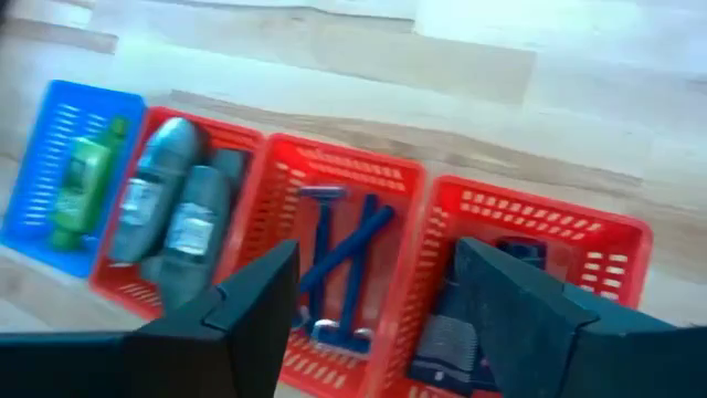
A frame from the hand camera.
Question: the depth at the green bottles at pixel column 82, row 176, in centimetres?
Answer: Roughly 30.7 centimetres from the viewpoint.

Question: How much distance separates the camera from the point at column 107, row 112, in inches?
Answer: Close to 13.5 inches.

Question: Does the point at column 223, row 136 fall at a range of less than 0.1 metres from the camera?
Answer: no

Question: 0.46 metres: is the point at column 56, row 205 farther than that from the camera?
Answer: no

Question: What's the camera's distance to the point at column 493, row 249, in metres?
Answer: Approximately 0.095 metres.

